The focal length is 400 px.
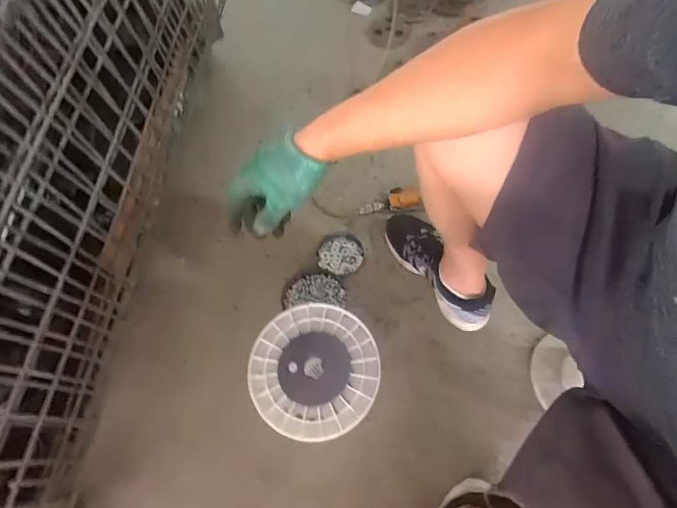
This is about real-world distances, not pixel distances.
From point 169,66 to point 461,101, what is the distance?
691 mm

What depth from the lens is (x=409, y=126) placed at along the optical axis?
411mm

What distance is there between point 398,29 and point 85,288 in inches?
40.96

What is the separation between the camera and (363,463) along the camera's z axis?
735mm

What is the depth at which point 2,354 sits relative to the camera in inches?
22.26

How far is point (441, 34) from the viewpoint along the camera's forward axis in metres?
1.153

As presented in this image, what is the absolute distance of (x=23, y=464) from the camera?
18.99 inches

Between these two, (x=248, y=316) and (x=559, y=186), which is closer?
(x=559, y=186)

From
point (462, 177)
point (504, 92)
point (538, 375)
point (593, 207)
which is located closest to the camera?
point (504, 92)

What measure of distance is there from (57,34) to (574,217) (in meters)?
0.681

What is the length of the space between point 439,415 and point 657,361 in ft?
1.761

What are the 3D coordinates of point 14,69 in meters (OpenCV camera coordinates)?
(-0.392, -0.223, 0.483)

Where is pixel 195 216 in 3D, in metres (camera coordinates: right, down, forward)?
(-0.342, -0.090, 0.957)

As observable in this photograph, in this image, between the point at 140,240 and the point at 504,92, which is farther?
the point at 140,240

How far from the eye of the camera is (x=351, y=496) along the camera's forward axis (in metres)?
0.706

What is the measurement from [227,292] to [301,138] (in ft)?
1.750

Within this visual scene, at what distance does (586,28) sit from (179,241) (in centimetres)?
81.1

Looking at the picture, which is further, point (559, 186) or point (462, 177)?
point (462, 177)

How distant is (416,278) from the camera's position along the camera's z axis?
0.855 metres

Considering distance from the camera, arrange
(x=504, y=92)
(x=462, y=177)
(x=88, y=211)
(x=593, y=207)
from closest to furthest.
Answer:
(x=504, y=92) < (x=593, y=207) < (x=462, y=177) < (x=88, y=211)

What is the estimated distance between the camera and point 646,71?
0.270 m

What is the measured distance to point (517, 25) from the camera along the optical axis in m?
0.343

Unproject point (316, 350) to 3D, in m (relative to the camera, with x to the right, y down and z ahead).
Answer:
(-0.033, 0.144, 0.598)
